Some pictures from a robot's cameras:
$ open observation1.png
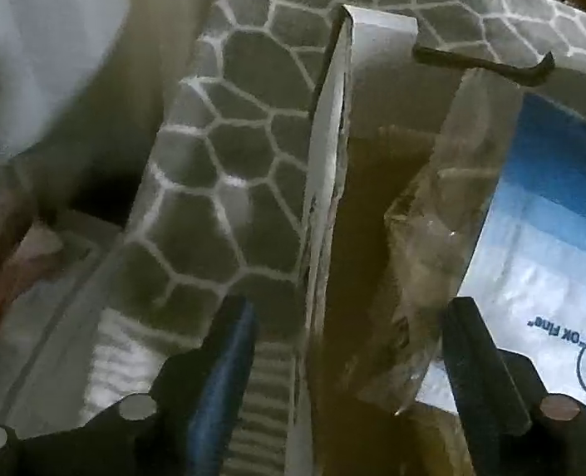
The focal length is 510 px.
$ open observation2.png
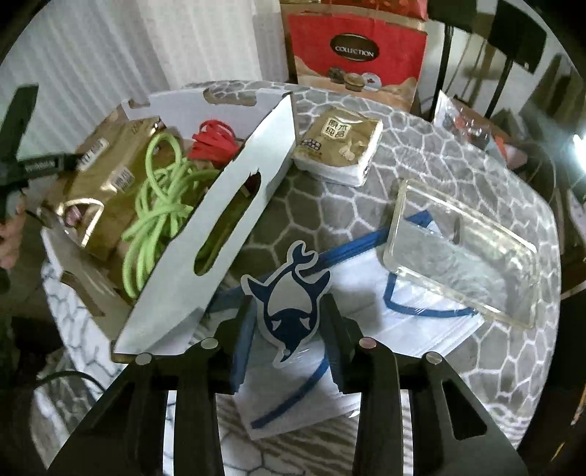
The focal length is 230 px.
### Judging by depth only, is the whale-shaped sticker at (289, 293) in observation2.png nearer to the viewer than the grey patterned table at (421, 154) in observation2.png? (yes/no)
yes

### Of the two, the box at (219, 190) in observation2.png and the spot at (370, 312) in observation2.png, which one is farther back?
Depth comparison of the box at (219, 190) in observation2.png and the spot at (370, 312) in observation2.png: the farther is the spot at (370, 312) in observation2.png.

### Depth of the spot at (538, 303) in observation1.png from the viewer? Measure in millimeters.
Judging by eye, the spot at (538, 303) in observation1.png is 124 mm from the camera.

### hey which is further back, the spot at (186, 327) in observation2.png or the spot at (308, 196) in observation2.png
Depth comparison of the spot at (186, 327) in observation2.png and the spot at (308, 196) in observation2.png: the farther is the spot at (308, 196) in observation2.png.

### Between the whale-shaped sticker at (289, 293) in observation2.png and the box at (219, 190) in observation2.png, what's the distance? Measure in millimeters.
As the crow flies, the whale-shaped sticker at (289, 293) in observation2.png to the box at (219, 190) in observation2.png is 69 mm.

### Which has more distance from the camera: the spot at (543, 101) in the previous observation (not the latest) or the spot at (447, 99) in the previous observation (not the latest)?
Comparing the spot at (543, 101) in the previous observation (not the latest) and the spot at (447, 99) in the previous observation (not the latest), the more distant object is the spot at (447, 99) in the previous observation (not the latest).

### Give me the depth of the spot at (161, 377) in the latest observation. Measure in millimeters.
In camera coordinates, the spot at (161, 377) in the latest observation has a depth of 61 mm.

